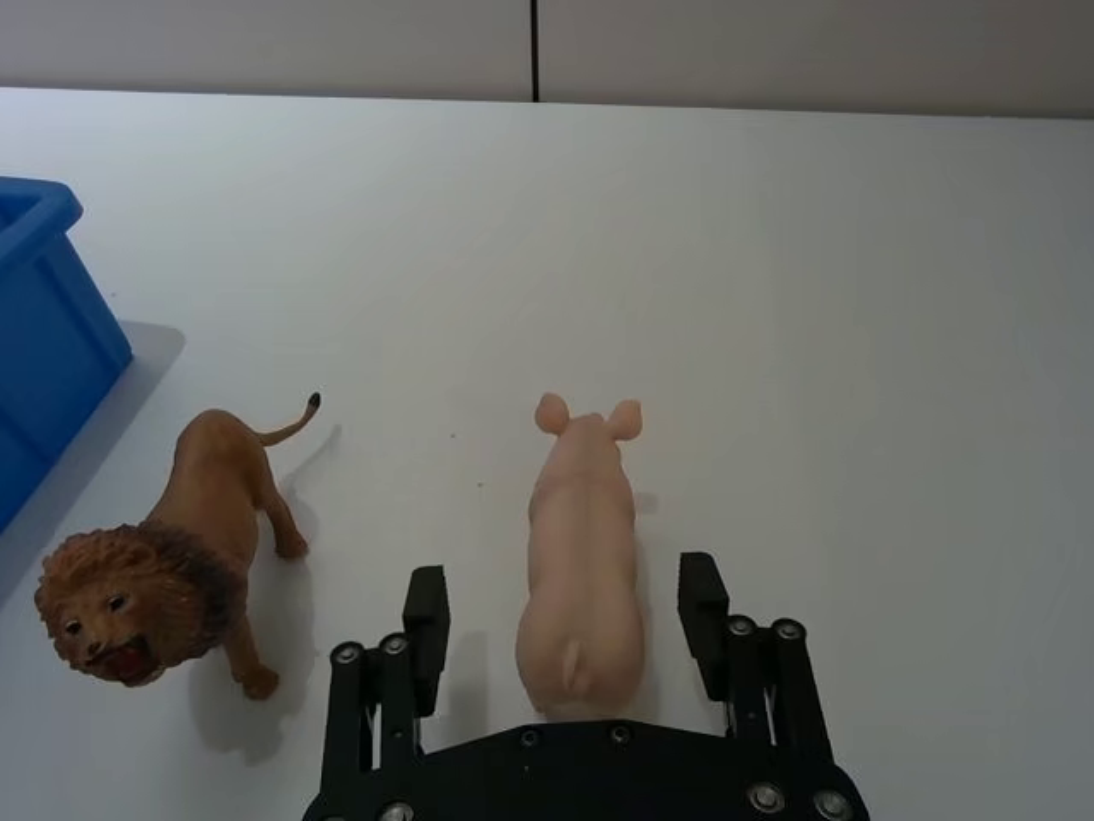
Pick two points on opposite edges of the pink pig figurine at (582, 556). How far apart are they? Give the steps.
Physical size ≈ 2.7 cm
Edge pixels: (529, 556), (636, 556)
Size in pixels = 636 − 529 = 107 px
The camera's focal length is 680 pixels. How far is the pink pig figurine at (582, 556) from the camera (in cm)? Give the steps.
Depth = focal length × physical size / size in pixels = 680 × 2.7 / 107 = 17.2 cm
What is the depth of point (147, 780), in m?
0.17
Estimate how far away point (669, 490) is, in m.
0.23
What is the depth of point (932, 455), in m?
0.23
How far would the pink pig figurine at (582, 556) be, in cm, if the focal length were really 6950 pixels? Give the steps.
Depth = focal length × physical size / size in pixels = 6950 × 2.7 / 107 = 175.4 cm
